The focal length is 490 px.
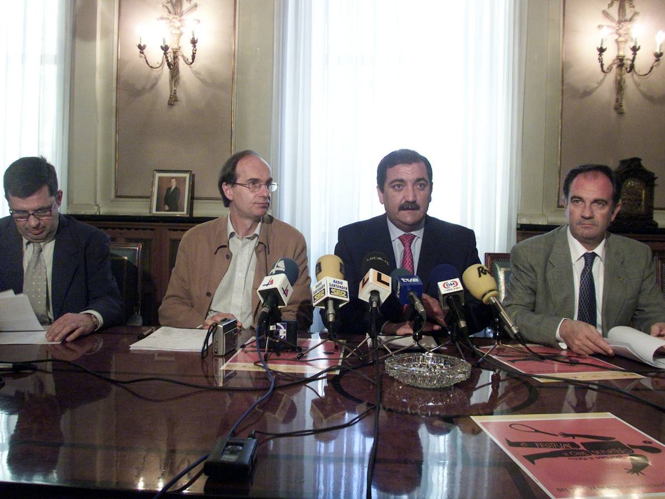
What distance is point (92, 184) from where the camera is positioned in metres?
3.98

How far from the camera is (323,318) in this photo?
1.31 metres

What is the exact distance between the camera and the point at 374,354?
1.40m

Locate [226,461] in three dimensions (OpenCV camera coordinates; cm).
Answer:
(-15, 30, 68)

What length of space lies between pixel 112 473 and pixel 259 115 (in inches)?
139

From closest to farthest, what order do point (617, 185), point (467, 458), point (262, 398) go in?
1. point (467, 458)
2. point (262, 398)
3. point (617, 185)

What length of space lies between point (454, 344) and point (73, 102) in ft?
12.4

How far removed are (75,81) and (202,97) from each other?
1046mm

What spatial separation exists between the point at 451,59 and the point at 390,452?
3.70 meters

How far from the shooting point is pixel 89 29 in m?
3.93

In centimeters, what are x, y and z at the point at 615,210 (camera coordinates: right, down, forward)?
(114, -15, 197)

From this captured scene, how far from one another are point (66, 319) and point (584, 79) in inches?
158

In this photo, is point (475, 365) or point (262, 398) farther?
point (475, 365)

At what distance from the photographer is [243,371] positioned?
1.21 m

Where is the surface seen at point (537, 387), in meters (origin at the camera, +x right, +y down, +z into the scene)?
(0.47, 0.31, 1.12)

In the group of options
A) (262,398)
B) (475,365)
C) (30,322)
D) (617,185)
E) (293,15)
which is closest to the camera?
(262,398)

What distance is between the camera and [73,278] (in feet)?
6.69

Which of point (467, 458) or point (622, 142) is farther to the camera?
point (622, 142)

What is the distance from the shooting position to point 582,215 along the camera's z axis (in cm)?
192

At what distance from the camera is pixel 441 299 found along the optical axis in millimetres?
1357

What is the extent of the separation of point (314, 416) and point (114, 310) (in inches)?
49.3

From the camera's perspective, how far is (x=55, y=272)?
2.02m

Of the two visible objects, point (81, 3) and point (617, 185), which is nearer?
point (617, 185)
